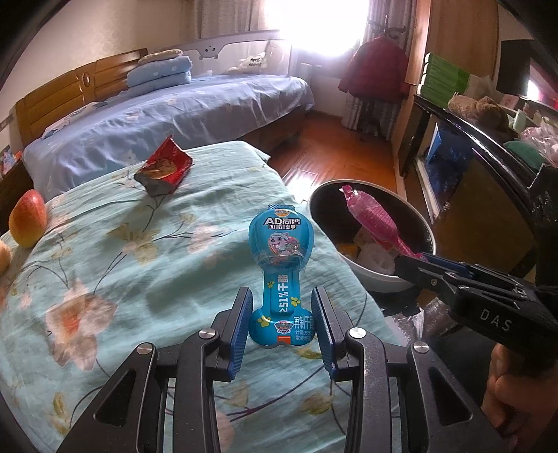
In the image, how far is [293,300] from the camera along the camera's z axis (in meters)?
0.114

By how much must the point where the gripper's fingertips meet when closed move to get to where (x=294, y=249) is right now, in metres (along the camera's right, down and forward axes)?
(0.007, -0.029, 0.002)

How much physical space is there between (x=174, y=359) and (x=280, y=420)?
94 mm

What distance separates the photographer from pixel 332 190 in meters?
0.339

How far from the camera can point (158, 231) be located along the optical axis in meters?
0.210

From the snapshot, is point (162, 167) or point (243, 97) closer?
point (162, 167)

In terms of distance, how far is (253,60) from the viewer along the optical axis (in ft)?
4.557

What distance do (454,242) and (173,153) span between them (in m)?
0.621

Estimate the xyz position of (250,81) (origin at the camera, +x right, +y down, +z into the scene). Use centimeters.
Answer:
(-16.6, -80.2, 86.5)

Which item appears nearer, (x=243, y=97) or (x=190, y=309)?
(x=190, y=309)

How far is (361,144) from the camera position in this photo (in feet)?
5.827

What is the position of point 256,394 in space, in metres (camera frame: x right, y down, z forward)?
(-0.018, 0.105, 0.117)

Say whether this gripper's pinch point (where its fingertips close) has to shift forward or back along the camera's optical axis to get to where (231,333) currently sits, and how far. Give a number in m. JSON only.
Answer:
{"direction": "back", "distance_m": 0.053}

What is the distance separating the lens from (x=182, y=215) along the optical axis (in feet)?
0.751

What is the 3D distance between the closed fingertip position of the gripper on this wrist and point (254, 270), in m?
0.065

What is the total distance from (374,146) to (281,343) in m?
2.121

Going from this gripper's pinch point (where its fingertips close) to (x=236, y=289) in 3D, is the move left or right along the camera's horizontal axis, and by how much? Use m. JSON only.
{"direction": "left", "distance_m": 0.038}

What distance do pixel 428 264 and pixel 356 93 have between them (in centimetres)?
223.8

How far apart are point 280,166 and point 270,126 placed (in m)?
0.272

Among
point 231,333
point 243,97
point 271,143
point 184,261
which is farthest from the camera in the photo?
point 271,143

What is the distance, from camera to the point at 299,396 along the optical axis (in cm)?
11.8

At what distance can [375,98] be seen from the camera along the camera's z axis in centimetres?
161.8

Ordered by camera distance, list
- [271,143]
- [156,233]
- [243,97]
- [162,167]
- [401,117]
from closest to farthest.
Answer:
[156,233], [162,167], [243,97], [271,143], [401,117]

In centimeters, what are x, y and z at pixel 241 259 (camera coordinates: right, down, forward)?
(-3.7, 1.8, 19.2)

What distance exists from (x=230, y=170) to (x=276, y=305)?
24.4cm

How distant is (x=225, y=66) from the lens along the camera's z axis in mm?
1557

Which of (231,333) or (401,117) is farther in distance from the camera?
(401,117)
